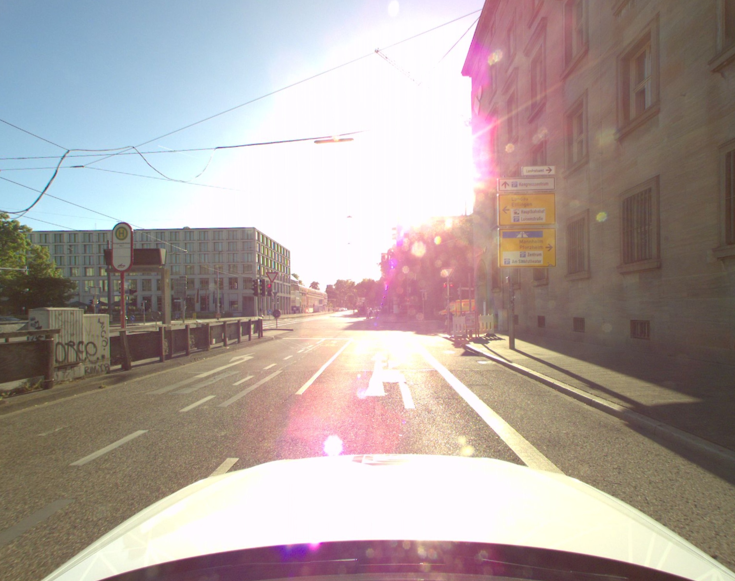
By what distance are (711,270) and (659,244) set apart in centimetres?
179

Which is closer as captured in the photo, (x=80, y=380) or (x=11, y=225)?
(x=80, y=380)

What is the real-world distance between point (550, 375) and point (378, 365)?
4.25 m

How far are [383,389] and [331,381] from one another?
1346mm

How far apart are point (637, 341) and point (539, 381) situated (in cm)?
512

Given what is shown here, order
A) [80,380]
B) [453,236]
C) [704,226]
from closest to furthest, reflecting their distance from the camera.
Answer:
[80,380] → [704,226] → [453,236]

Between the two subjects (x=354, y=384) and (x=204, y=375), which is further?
(x=204, y=375)

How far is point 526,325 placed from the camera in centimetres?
1903

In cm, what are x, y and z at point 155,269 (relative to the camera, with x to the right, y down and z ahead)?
(-611, -56, 1114)

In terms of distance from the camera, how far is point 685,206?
909 cm

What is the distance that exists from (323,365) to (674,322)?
907 centimetres

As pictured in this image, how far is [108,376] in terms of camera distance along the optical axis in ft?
26.6

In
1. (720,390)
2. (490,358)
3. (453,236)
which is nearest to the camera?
(720,390)

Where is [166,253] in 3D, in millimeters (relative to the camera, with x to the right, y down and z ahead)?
(-6012, -1071, 11568)

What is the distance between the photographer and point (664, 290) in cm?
970

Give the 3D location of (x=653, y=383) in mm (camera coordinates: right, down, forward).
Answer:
(5216, 1670, 6644)

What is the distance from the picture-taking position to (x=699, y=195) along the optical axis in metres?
8.69

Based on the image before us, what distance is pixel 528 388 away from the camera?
7.13 metres

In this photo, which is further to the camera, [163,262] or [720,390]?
[163,262]

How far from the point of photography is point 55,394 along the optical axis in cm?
656

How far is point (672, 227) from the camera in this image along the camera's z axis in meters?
9.49

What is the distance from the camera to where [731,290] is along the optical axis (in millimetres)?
7795

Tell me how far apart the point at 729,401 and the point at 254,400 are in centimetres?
722
